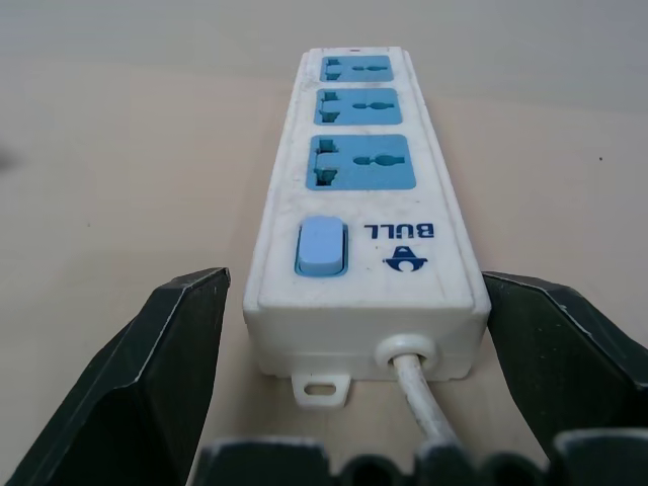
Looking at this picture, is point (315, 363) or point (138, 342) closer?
point (138, 342)

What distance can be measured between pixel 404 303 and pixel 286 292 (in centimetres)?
2.7

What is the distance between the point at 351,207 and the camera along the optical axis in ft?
0.36

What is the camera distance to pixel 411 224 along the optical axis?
10.3 centimetres

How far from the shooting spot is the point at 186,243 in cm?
15.6

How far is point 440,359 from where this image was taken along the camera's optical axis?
0.339ft

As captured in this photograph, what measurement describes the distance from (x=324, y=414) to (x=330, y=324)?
29 mm

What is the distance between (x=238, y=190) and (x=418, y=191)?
0.296ft

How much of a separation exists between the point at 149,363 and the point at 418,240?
66mm

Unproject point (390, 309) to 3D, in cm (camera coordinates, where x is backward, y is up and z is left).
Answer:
(-9.0, -1.5, -1.6)

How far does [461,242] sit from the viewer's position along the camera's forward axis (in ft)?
0.33

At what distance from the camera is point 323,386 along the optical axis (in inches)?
4.35

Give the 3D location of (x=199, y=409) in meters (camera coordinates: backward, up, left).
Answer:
(-0.078, -0.033, 0.023)

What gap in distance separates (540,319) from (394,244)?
0.04 meters

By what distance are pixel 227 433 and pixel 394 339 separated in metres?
0.05

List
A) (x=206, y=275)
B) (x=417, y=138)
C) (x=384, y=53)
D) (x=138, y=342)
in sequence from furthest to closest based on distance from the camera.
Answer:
1. (x=384, y=53)
2. (x=417, y=138)
3. (x=206, y=275)
4. (x=138, y=342)

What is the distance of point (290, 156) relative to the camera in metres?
0.13

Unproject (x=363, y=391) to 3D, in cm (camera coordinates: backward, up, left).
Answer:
(-11.1, -4.1, -1.2)

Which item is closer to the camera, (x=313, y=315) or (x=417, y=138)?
(x=313, y=315)

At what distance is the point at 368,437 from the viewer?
0.10 meters

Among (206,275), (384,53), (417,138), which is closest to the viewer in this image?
(206,275)

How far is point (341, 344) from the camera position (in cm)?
9.9

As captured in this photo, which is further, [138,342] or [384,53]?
[384,53]
